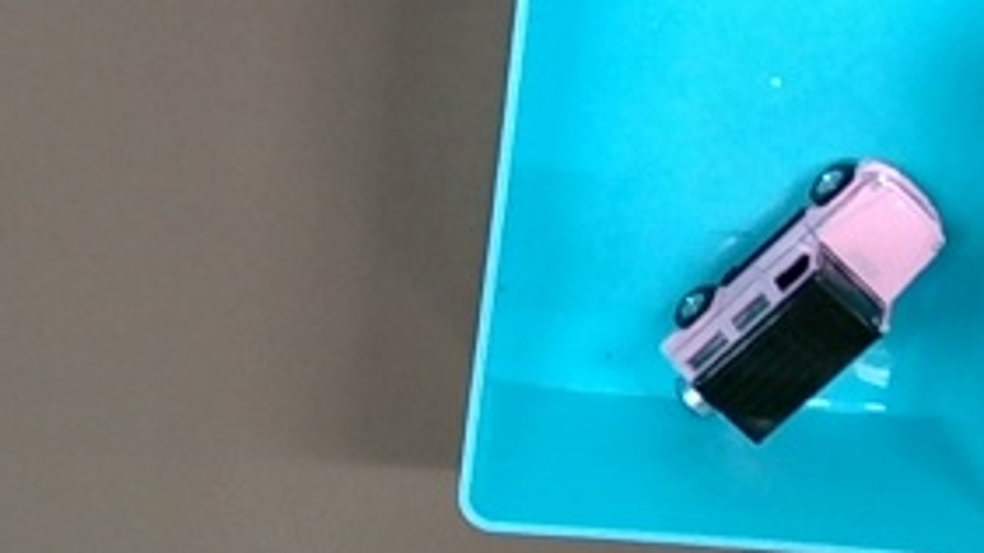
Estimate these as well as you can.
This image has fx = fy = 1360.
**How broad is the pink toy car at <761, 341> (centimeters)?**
The pink toy car at <761, 341> is approximately 5.7 centimetres in width.

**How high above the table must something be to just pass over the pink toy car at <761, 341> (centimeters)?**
The top of the pink toy car at <761, 341> is 5.4 centimetres above the table.

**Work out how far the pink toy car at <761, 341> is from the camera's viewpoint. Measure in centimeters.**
The z-distance from the camera to the pink toy car at <761, 341> is 54.2 centimetres.

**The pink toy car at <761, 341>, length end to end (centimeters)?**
In real life, the pink toy car at <761, 341> is about 12.8 centimetres long.

